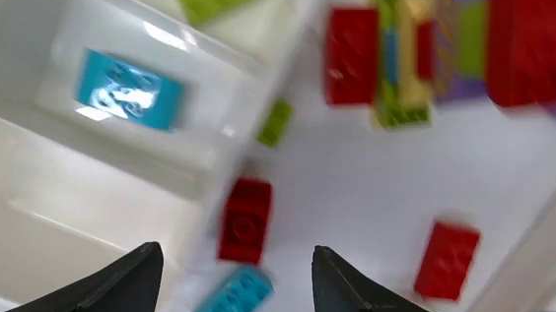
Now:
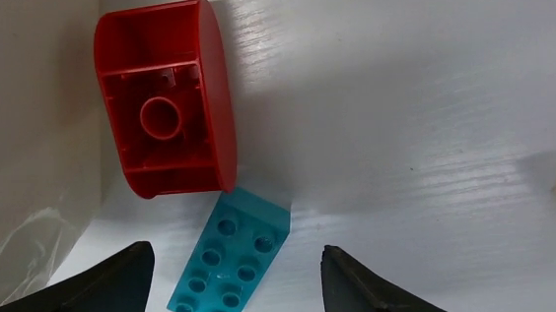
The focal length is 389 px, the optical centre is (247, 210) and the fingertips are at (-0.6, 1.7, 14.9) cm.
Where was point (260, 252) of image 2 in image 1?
[257, 300]
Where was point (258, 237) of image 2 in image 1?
[258, 292]
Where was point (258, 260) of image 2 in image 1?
[253, 304]
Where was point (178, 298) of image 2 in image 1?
out of view
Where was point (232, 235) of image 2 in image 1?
[245, 288]
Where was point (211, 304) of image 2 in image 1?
out of view
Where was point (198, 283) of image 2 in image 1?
out of view
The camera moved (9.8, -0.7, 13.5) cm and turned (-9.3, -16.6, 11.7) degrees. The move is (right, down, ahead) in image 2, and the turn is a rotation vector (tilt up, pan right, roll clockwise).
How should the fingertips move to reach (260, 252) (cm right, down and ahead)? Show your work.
Same point in image 1: (257, 300)
Lens distortion: small
With the camera's turn undone = (257, 300) rotated by (9.3, 16.6, -11.7) degrees = (384, 223)
Shift in x = 384 - 260 = 124 px
Pixels from centre = 384 - 247 = 137 px
Depth = (focal length · move right - pixels from centre · move ahead) / shift = (389 · 9.8 - 137 · 13.5) / 124 = (3812.2 - 1849.5) / 124 = 1962.7 / 124 = 15.8 cm
Right of the camera = (x - centre x) · depth / focal length = (260 - 247) · 15.8 / 389 = 0.5 cm
Down from the camera = (y - centre y) · depth / focal length = (252 - 210) · 15.8 / 389 = 1.7 cm
Offset = (right, down, depth) - fingertips = (0.5, 1.7, 15.8) - (-0.6, 1.7, 14.9) = (1.1, 0.0, 0.9) cm
Would closing now pinch that exact spot? maybe
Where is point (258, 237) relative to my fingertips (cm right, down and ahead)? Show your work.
Same point in image 1: (258, 292)
Lens distortion: small
With the camera's turn undone = (258, 292) rotated by (9.3, 16.6, -11.7) degrees = (384, 215)
Shift in x = 384 - 258 = 126 px
Pixels from centre = 384 - 247 = 137 px
Depth = (focal length · move right - pixels from centre · move ahead) / shift = (389 · 9.8 - 137 · 13.5) / 126 = (3812.2 - 1849.5) / 126 = 1962.7 / 126 = 15.6 cm
Right of the camera = (x - centre x) · depth / focal length = (258 - 247) · 15.6 / 389 = 0.4 cm
Down from the camera = (y - centre y) · depth / focal length = (237 - 210) · 15.6 / 389 = 1.1 cm
Offset = (right, down, depth) - fingertips = (0.4, 1.1, 15.6) - (-0.6, 1.7, 14.9) = (1.0, -0.6, 0.7) cm
Would closing now pinch that exact spot? maybe
